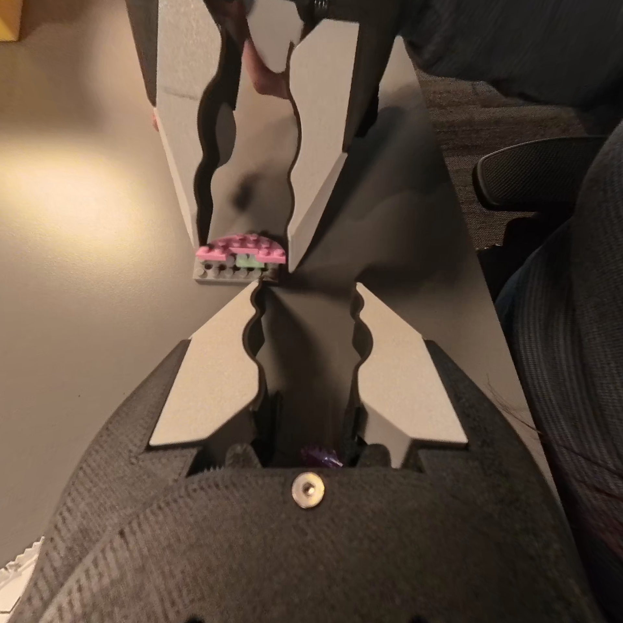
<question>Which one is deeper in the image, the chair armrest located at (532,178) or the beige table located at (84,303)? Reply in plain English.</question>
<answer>Probably the chair armrest.</answer>
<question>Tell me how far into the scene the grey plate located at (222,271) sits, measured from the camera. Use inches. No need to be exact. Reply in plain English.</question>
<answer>Roughly 6 inches from the viewpoint.</answer>
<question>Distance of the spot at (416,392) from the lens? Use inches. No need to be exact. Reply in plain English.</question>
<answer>3 inches from the camera.</answer>
